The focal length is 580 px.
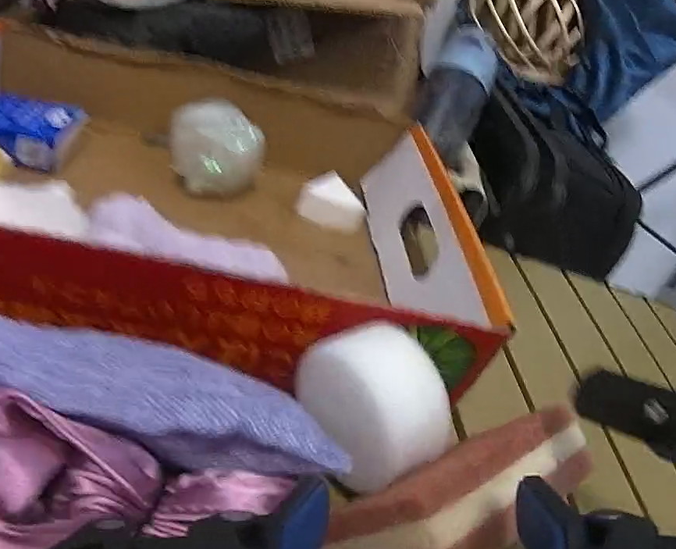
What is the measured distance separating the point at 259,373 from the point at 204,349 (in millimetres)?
28

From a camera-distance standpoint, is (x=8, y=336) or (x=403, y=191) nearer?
(x=8, y=336)

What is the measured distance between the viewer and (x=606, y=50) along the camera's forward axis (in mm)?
721

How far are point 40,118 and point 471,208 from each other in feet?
1.16

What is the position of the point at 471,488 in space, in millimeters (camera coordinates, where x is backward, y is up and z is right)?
(-165, -65, 40)

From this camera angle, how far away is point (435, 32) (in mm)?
901

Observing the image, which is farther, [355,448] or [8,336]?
[355,448]

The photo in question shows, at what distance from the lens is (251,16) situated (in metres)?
0.42

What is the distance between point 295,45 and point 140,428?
1.550 ft

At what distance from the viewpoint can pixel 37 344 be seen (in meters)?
0.16

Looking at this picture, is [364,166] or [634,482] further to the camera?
[364,166]

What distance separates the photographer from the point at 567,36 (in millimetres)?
738

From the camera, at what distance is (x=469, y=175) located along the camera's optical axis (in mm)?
520

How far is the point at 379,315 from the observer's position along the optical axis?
231 millimetres

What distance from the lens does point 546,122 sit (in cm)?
75.2

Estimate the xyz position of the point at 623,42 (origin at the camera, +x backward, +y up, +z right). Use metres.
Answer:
(-0.715, 0.345, 0.389)

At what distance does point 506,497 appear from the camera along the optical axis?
16.8 centimetres

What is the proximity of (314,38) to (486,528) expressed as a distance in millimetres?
503

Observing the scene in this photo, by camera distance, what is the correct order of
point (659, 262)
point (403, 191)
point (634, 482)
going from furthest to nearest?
point (659, 262), point (403, 191), point (634, 482)

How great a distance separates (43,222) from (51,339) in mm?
82

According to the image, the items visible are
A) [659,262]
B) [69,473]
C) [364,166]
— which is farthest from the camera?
[659,262]

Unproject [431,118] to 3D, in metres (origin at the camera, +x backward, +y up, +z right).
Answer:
(-0.557, 0.155, 0.088)

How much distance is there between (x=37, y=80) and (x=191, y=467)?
0.31 meters
